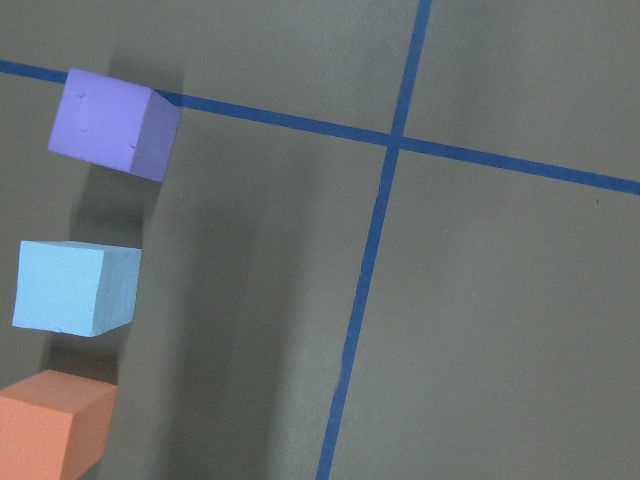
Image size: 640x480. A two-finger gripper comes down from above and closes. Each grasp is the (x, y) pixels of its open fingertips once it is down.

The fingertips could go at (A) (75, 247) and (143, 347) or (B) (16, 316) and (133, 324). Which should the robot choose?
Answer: B

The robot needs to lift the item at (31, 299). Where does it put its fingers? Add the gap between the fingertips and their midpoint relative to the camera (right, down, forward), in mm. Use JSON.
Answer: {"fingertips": [[71, 342], [87, 227]], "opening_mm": 83, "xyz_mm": [-174, 34, 333]}

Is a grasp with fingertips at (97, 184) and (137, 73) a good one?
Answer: Yes

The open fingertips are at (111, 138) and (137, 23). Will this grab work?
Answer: No

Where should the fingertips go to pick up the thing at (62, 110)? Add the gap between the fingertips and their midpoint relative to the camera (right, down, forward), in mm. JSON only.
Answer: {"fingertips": [[108, 184], [133, 75]], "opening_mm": 84, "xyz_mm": [-150, -82, 348]}

